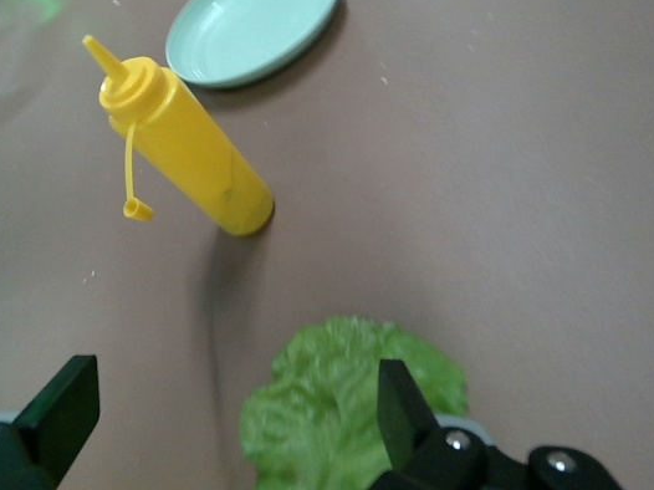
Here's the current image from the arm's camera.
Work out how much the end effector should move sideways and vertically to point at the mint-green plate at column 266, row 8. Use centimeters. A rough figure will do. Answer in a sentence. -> In the plane at right angles to the fingers, the tool must move to align with the mint-green plate by 1 cm to the right and 22 cm up.
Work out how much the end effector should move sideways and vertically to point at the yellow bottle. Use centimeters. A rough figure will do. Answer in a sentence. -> In the plane at right angles to the fingers, the tool must move to align with the yellow bottle by 5 cm to the left and 9 cm up.
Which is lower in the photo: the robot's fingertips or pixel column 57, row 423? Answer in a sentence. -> In the photo, pixel column 57, row 423 appears lower than the robot's fingertips.
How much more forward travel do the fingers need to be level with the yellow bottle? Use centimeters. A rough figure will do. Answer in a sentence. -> Only counting the approach direction, the yellow bottle is forward of the fingertip plane by 12 cm.
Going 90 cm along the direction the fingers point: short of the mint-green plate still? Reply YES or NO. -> NO
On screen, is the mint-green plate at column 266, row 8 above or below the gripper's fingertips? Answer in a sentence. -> In the frame, the mint-green plate at column 266, row 8 is above the gripper's fingertips.
